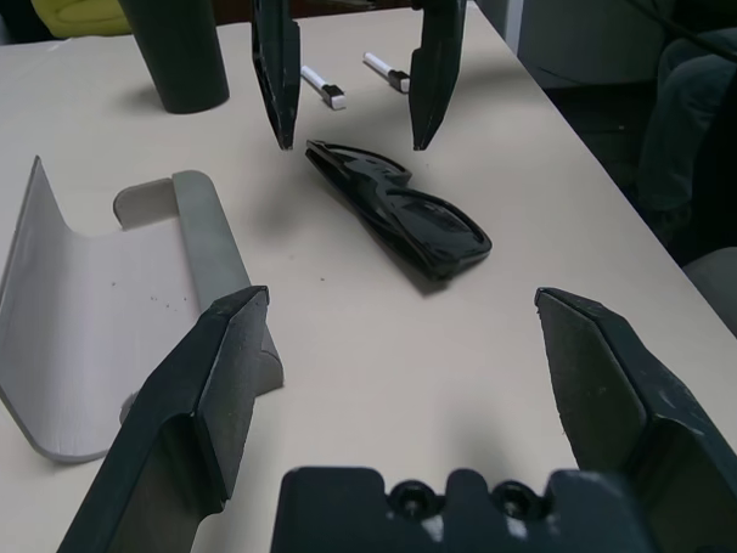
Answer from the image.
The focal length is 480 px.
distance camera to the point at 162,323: 219 mm
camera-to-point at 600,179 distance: 276 mm
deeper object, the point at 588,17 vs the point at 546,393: The point at 588,17
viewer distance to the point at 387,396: 178 mm
